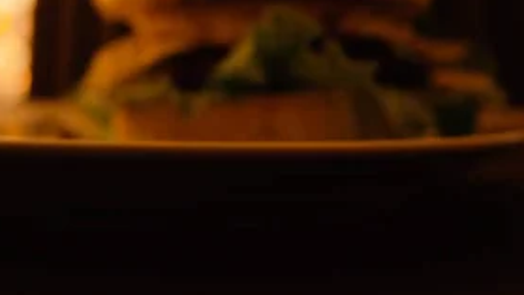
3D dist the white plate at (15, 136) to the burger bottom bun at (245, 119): 83 mm.
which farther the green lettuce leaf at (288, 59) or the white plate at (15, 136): The green lettuce leaf.
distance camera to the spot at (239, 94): 402 mm.
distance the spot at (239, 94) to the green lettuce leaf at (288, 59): 19 mm.
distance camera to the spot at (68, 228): 312 mm.
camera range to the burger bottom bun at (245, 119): 403 mm.
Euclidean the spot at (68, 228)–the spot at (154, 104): 98 mm.
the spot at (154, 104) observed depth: 405 mm.
